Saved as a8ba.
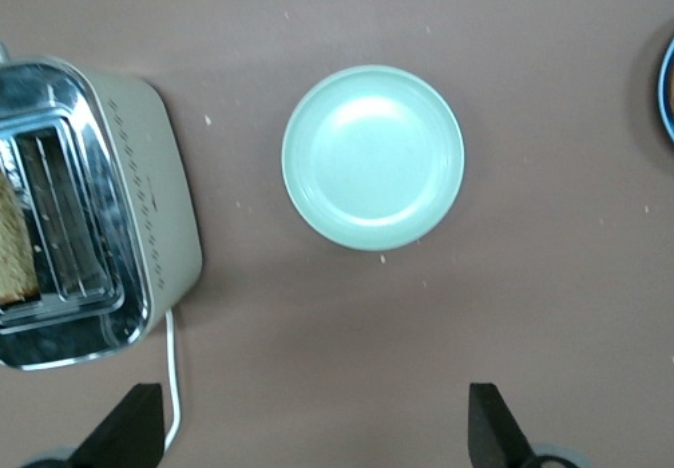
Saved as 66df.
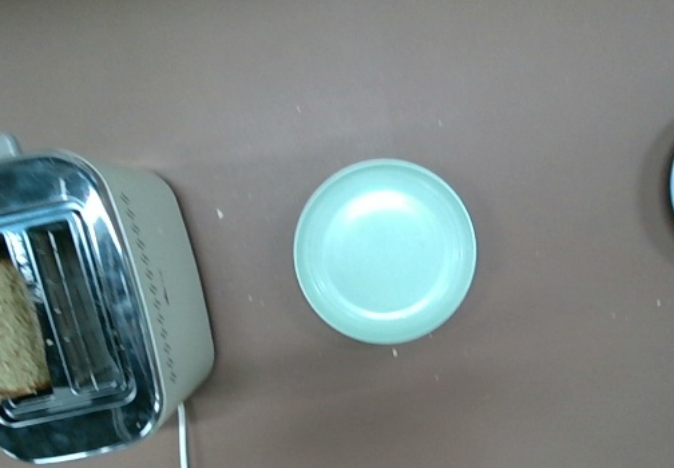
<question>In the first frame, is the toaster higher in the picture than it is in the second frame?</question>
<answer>yes</answer>
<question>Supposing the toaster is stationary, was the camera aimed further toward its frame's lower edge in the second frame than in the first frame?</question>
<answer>no</answer>
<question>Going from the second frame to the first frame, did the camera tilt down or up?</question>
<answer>down</answer>
